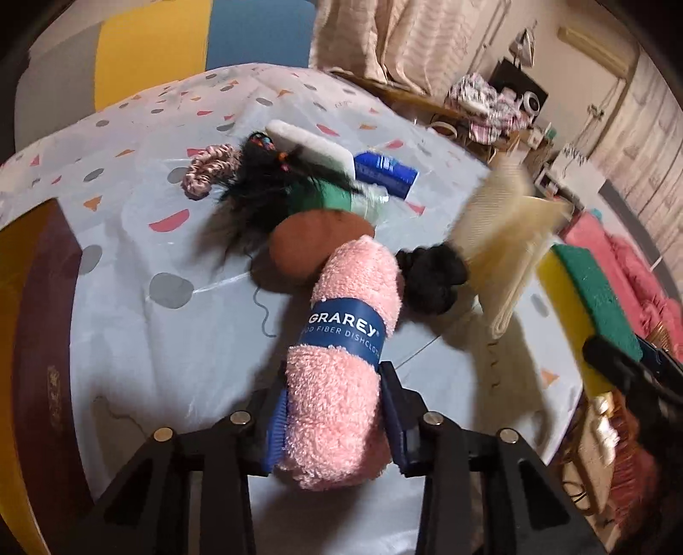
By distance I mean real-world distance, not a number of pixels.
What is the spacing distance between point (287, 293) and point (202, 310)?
0.054 meters

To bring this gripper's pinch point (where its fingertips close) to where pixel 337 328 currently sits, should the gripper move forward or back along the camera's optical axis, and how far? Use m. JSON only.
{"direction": "back", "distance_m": 0.021}

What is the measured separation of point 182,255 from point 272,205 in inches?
2.87

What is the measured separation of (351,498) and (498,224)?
173mm

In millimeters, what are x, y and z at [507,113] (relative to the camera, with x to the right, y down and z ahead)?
(1060, -1133, 1046)

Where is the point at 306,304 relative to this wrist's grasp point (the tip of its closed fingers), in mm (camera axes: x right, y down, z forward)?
(-18, -31, 35)

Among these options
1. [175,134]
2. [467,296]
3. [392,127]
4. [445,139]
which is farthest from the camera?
[445,139]

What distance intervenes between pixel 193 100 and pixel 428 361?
0.627 metres

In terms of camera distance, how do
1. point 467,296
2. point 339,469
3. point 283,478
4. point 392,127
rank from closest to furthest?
point 339,469, point 283,478, point 467,296, point 392,127

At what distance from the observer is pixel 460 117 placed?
2.949 feet

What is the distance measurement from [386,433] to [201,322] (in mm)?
115

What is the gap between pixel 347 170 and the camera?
0.218m

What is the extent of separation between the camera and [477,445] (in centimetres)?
6.5

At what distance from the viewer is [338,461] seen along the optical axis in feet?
0.255

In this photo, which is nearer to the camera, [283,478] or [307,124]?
[283,478]

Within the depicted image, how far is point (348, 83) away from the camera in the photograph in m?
0.646

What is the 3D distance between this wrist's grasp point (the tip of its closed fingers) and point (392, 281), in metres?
0.053

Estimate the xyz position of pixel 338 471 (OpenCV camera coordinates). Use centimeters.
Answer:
(0.1, 6.0, 7.7)

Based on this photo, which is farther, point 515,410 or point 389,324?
point 515,410

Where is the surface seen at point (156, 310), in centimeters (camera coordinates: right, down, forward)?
(-10.6, 0.7, 13.0)

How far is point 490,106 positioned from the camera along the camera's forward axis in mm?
1036

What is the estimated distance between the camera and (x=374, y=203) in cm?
21.4

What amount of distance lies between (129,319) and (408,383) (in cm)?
17.3

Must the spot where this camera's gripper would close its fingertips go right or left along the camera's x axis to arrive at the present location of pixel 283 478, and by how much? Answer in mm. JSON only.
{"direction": "left", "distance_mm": 24}

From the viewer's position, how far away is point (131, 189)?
0.597ft

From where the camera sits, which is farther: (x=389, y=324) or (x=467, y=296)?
(x=467, y=296)

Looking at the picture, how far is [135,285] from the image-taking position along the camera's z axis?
13.5 cm
